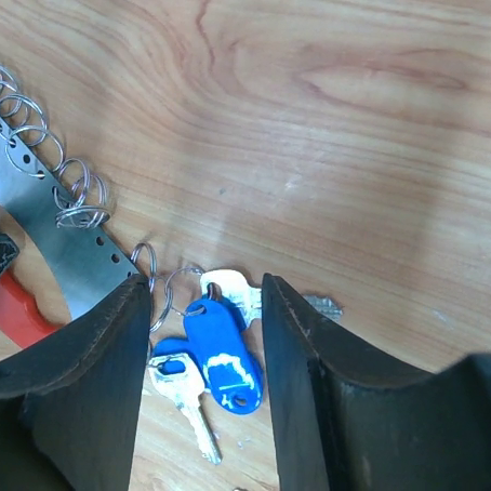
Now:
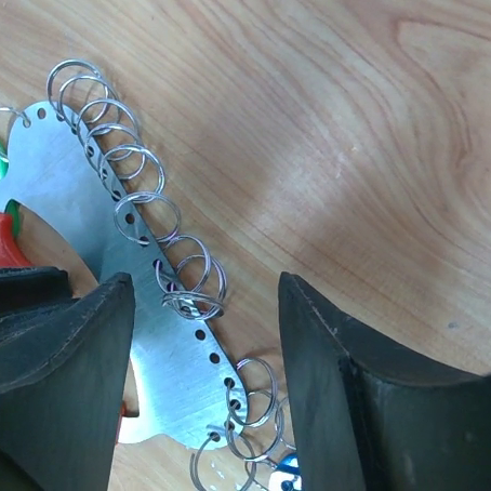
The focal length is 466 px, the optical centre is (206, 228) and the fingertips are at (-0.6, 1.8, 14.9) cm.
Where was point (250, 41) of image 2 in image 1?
[32, 30]
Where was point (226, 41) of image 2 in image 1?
[18, 35]
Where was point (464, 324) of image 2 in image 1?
[229, 187]
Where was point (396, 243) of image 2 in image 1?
[166, 142]
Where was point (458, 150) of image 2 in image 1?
[178, 56]
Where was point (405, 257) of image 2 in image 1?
[174, 150]
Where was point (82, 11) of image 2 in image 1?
out of view
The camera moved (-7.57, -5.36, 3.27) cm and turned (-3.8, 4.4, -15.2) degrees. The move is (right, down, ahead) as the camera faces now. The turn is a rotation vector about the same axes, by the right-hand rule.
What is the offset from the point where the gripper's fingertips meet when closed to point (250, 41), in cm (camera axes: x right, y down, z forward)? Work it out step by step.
In image 1: (32, 30)
Lens distortion: small
Without the rotation = (32, 30) rotated by (3.8, -4.4, 15.2) degrees = (50, -60)
Disparity in x = 50 - 250 = -200 px
Pixels from centre = 50 - 206 = -156 px
Depth = (focal length * move right - pixels from centre * move ahead) / disparity = (466 * (-7.57) - (-156) * 3.27) / (-200) = (-3527.62 - (-510.12)) / (-200) = -3017.5 / (-200) = 15.1 cm
Right of the camera = (x - centre x) * depth / focal length = (250 - 206) * 15.1 / 466 = 1.4 cm
Down from the camera = (y - centre y) * depth / focal length = (41 - 228) * 15.1 / 466 = -6.1 cm
Offset = (right, down, depth) - fingertips = (1.4, -6.1, 15.1) - (-0.6, 1.8, 14.9) = (2.0, -7.9, 0.2) cm
Between the fingers? no
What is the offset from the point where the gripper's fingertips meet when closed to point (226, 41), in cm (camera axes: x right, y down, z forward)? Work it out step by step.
In image 1: (18, 35)
Lens distortion: small
Without the rotation = (18, 35) rotated by (3.8, -4.4, 15.2) degrees = (34, -60)
Disparity in x = 34 - 226 = -192 px
Pixels from centre = 34 - 206 = -172 px
Depth = (focal length * move right - pixels from centre * move ahead) / disparity = (466 * (-7.57) - (-172) * 3.27) / (-192) = (-3527.62 - (-562.44)) / (-192) = -2965.18 / (-192) = 15.4 cm
Right of the camera = (x - centre x) * depth / focal length = (226 - 206) * 15.4 / 466 = 0.7 cm
Down from the camera = (y - centre y) * depth / focal length = (41 - 228) * 15.4 / 466 = -6.2 cm
Offset = (right, down, depth) - fingertips = (0.7, -6.2, 15.4) - (-0.6, 1.8, 14.9) = (1.3, -8.0, 0.5) cm
Between the fingers? no
